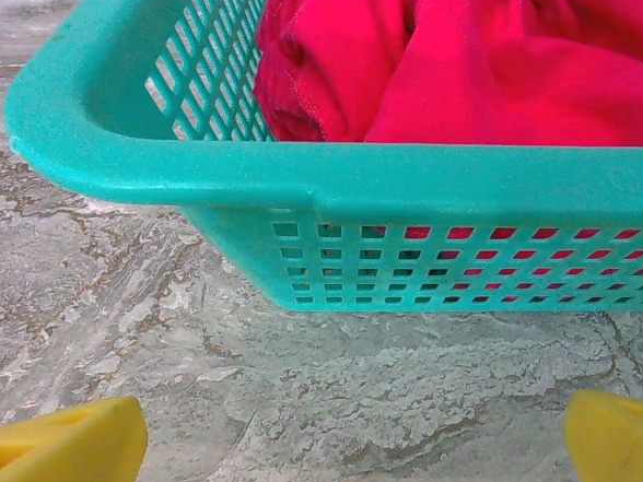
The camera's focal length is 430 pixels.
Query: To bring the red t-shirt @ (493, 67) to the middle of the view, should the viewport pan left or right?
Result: right
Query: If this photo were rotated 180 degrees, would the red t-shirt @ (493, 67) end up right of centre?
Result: no
